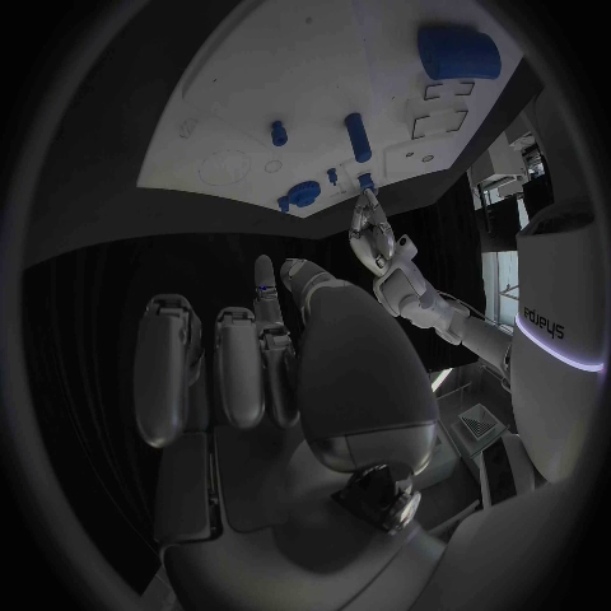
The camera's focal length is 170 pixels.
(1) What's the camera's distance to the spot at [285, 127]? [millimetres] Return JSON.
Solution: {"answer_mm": 123}
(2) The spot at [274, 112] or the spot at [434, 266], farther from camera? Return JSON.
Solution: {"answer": "spot at [434, 266]"}
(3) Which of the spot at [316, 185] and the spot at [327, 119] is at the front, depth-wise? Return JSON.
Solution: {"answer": "spot at [327, 119]"}
